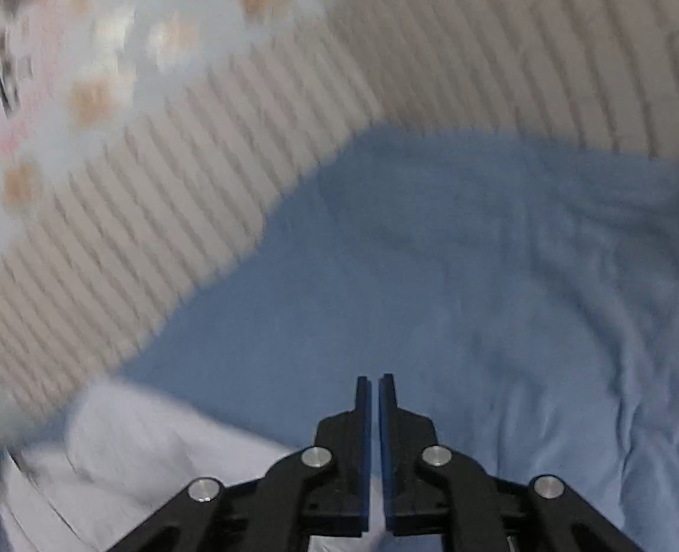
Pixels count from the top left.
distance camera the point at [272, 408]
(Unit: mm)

543mm

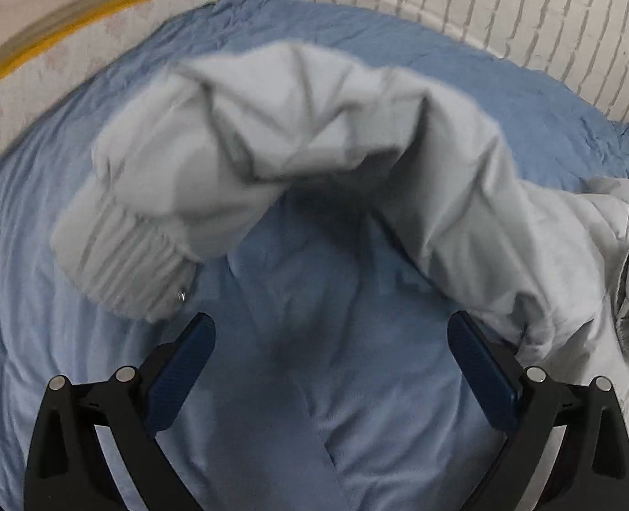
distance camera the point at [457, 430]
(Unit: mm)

148mm

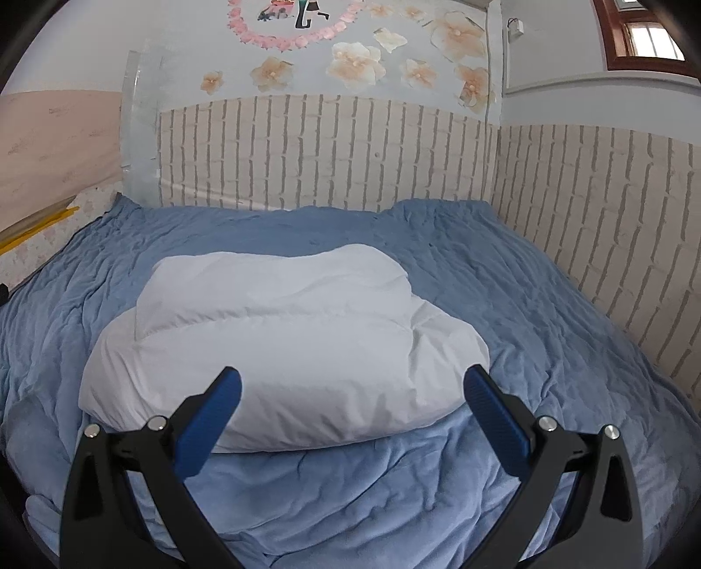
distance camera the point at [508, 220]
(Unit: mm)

1163mm

